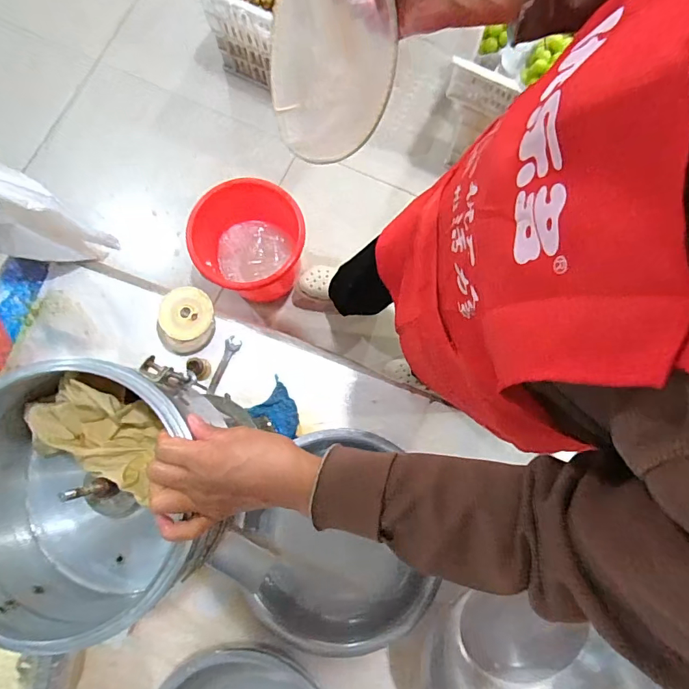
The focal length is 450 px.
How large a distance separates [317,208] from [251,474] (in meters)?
1.11

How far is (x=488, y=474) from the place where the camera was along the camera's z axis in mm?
367

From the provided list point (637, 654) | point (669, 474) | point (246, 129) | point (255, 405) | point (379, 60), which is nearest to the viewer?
point (669, 474)

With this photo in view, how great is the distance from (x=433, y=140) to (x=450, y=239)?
3.890ft

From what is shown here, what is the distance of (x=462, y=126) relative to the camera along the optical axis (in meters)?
1.27

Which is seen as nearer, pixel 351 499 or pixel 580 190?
pixel 580 190

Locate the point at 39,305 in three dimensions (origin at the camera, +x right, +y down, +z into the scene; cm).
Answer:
(-58.4, -7.4, 85.9)

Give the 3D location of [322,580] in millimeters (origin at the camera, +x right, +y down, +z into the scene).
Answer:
(-37, 388, 738)

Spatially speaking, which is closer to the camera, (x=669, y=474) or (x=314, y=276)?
(x=669, y=474)

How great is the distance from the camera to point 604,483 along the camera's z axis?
0.958 ft

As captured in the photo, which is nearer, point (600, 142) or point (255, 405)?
point (600, 142)

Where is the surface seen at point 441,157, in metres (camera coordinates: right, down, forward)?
(0.332, -0.642, 1.543)

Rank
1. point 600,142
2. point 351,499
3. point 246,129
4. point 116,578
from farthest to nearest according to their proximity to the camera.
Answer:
1. point 246,129
2. point 116,578
3. point 351,499
4. point 600,142

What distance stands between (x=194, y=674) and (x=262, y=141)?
1.39m

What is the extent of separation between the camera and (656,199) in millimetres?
185

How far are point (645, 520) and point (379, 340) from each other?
113.2cm

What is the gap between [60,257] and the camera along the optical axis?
2.678ft

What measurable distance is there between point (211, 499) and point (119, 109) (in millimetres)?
1512

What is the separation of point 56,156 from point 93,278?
2.420ft

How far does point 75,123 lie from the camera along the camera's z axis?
1386 millimetres

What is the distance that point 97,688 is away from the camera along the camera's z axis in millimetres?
731

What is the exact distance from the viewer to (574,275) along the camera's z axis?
0.753 feet

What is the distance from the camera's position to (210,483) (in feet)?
1.21
